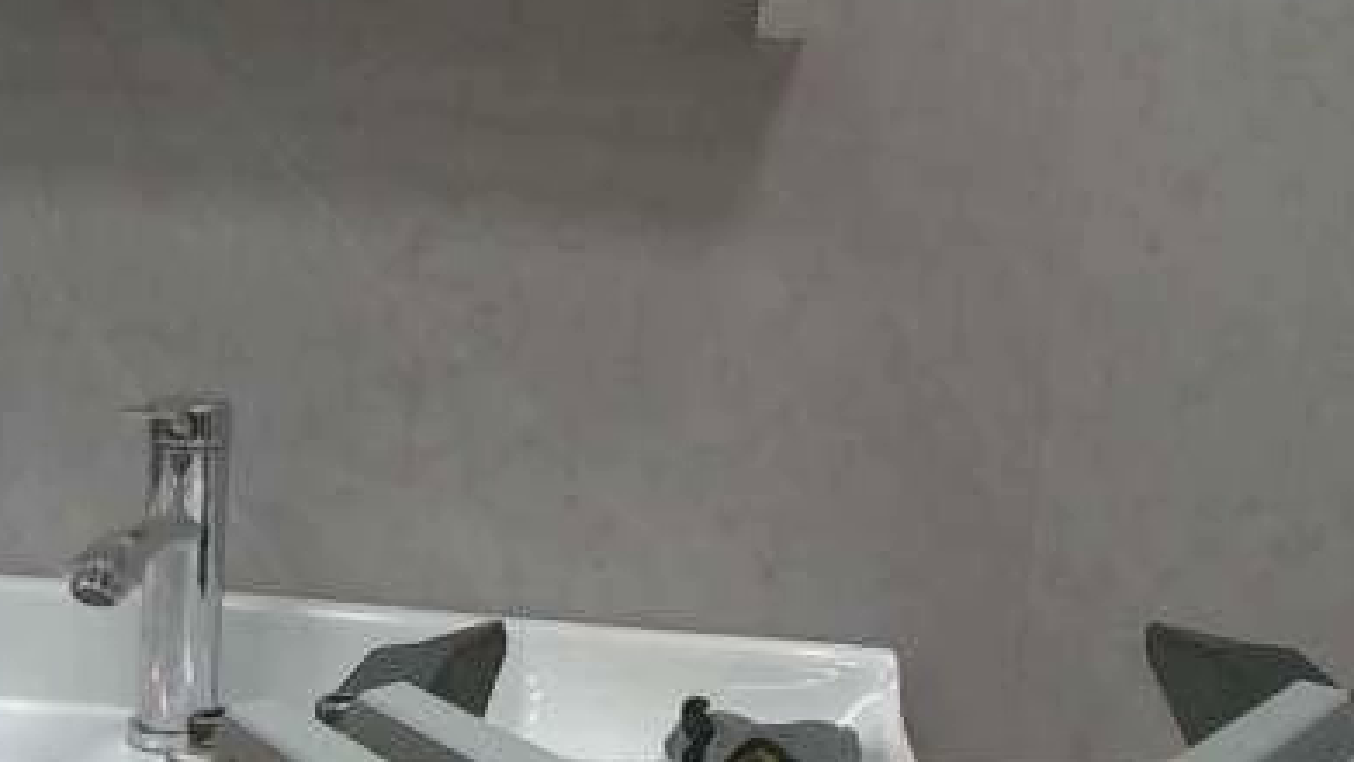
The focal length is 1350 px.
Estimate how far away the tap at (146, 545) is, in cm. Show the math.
True size ≈ 18.7 cm
Edge pixels: (139, 746), (152, 403)
Apparent size = sqrt((152 - 139)^2 + (746 - 403)^2) = 343 px
Distance = focal length * true size / apparent size = 1350 * 18.7 / 343 = 73.6 cm
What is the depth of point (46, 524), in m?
0.789
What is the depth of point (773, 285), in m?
0.802
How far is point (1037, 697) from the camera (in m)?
0.808
